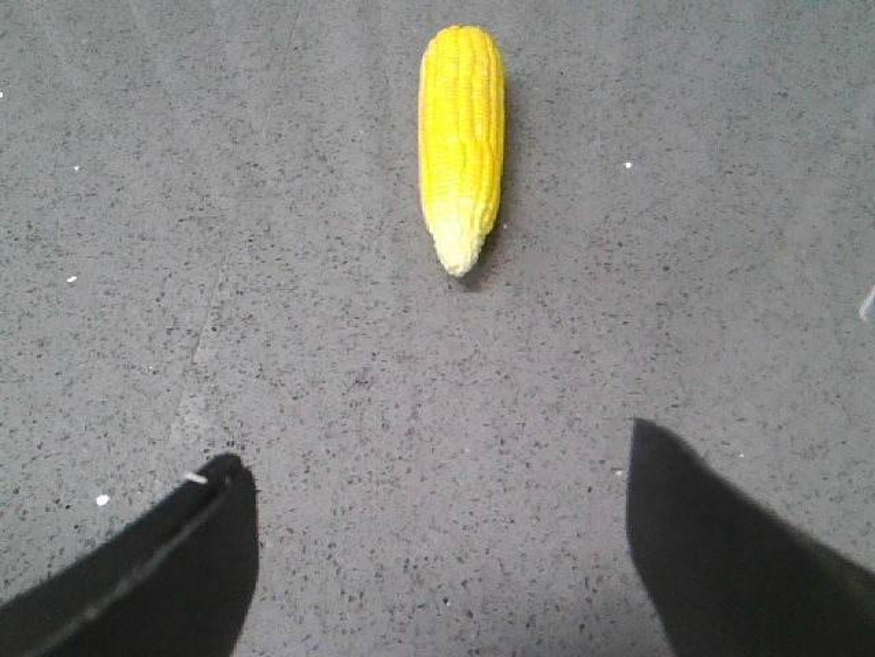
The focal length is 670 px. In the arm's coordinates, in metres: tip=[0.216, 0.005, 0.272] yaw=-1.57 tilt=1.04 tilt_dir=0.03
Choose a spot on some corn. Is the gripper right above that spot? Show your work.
Corn: pixel (462, 69)
Spot straight below the gripper: below the picture
Offset right in the picture: about 0.008 m
Offset up in the picture: about 0.303 m
Picture right, in the arm's axes = (cos(yaw), sin(yaw)) = (cos(-1.57), sin(-1.57)) = (0.001, -1.000)
Picture up, in the arm's axes = (-sin(yaw), cos(yaw)) = (1.000, 0.001)
Move = offset right * picture right + offset up * picture up = 0.008 * (0.001, -1.000) + 0.303 * (1.000, 0.001) = (0.303, -0.008) m
Target = tip + move = (0.216, 0.005) + (0.303, -0.008) = (0.519, -0.003) m
Distance to move = sqrt(0.303^2 + (-0.008)^2) = 0.303 m
Lined up (within 0.02 m)? 0.303 >= 0.02, so no
